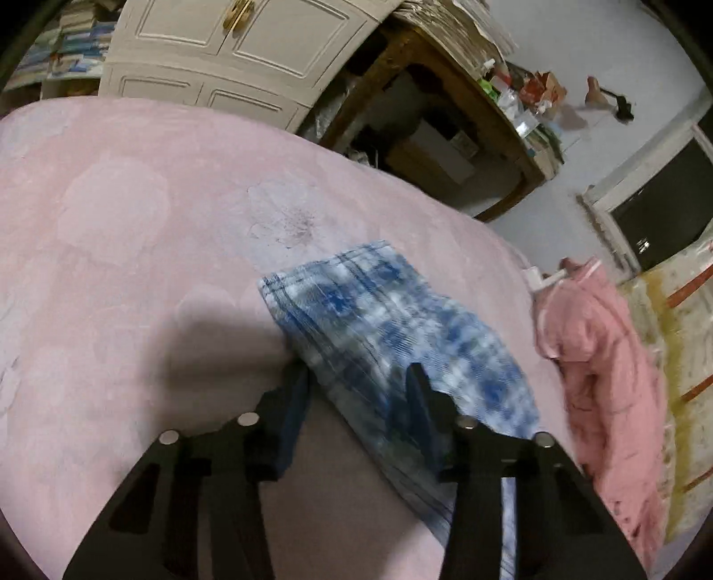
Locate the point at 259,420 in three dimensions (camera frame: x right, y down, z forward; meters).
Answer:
(-0.028, 0.036, 0.071)

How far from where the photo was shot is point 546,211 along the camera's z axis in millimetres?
962

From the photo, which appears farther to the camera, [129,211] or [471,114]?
[471,114]

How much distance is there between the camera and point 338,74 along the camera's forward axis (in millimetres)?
551

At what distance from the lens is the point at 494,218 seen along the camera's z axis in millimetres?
1073

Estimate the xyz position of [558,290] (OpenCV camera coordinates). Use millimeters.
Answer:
(325, -13, 351)

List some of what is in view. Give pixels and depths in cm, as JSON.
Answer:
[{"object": "cluttered wooden desk", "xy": [445, 111], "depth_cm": 92.4}]

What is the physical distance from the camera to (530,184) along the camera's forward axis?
0.936 metres

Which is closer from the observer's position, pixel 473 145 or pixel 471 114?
pixel 471 114

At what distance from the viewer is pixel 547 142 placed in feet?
2.484

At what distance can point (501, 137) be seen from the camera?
70.3 cm

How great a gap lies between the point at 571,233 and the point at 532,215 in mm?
209

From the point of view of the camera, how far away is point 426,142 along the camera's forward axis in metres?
1.001

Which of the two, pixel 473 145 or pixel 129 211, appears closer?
pixel 129 211

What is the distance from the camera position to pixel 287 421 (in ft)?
0.246

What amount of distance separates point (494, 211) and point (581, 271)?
786 mm

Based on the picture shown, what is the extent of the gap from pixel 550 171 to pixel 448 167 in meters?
0.489

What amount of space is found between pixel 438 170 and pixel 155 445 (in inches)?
50.45
